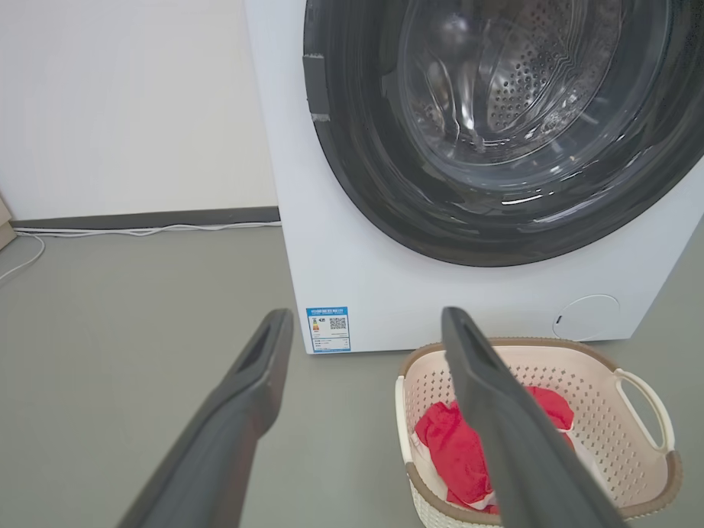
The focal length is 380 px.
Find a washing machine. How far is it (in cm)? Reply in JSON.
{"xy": [505, 134], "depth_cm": 49.6}
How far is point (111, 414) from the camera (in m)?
0.640
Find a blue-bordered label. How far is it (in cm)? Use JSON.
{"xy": [328, 322], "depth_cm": 67.4}
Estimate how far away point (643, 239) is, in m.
0.553
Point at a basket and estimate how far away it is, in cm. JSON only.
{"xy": [559, 365], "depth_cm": 55.3}
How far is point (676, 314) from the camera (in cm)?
86.8
